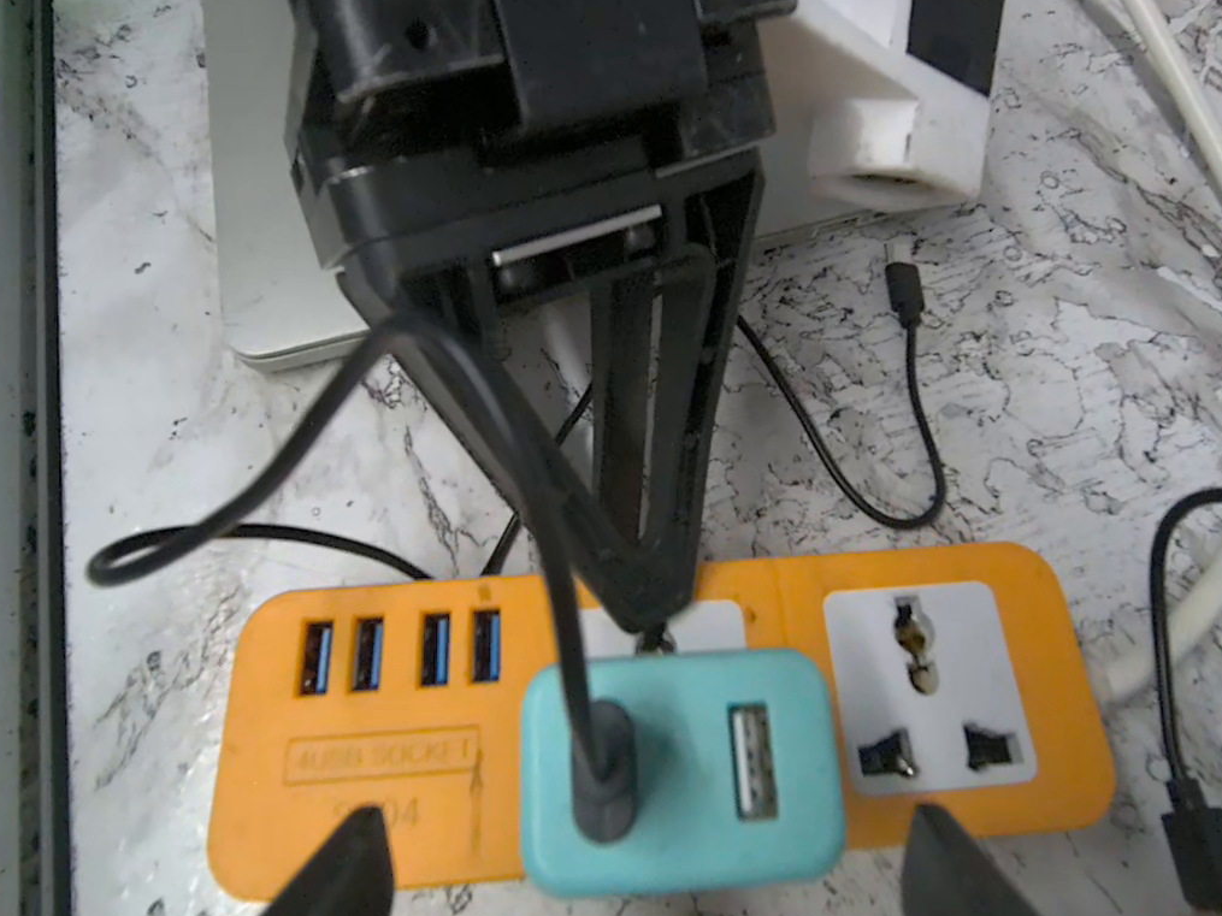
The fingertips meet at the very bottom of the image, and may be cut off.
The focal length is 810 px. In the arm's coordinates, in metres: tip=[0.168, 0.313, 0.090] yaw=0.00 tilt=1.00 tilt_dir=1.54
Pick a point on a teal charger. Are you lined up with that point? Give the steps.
Teal charger: at (684, 773)
Where the gripper would land if lowered straight down: (661, 866)
Gap right in the image ≈ 0.003 m
Gap up in the image ≈ 0.010 m
Image right, in the arm's axes = (cos(yaw), sin(yaw)) = (cos(0.00), sin(0.00)) = (1.000, 0.000)
Image up, in the arm's axes = (-sin(yaw), cos(yaw)) = (0.000, 1.000)
Move = gap right × image right + gap up × image up = 0.003 × (1.000, 0.000) + 0.010 × (0.000, 1.000) = (0.003, 0.010) m
Goal = tip + move = (0.168, 0.313) + (0.003, 0.010) = (0.171, 0.323) m
Length of the move = √(0.003² + 0.010²) = 0.010 m
Lined up (within 0.02 m)? 0.010 < 0.02, so yes
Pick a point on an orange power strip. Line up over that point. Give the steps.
Orange power strip: at (252, 789)
Where the gripper would land if lowered straight down: (661, 866)
Gap right in the image ≈ -0.068 m
Gap up in the image ≈ 0.013 m
Image right, in the arm's axes = (cos(yaw), sin(yaw)) = (cos(0.00), sin(0.00)) = (1.000, 0.000)
Image up, in the arm's axes = (-sin(yaw), cos(yaw)) = (0.000, 1.000)
Move = gap right × image right + gap up × image up = -0.068 × (1.000, 0.000) + 0.013 × (0.000, 1.000) = (-0.068, 0.013) m
Goal = tip + move = (0.168, 0.313) + (-0.068, 0.013) = (0.100, 0.326) m
Length of the move = √((-0.068)² + 0.013²) = 0.069 m
Lined up before moving (within 0.02 m)? 0.069 ≥ 0.02, so no
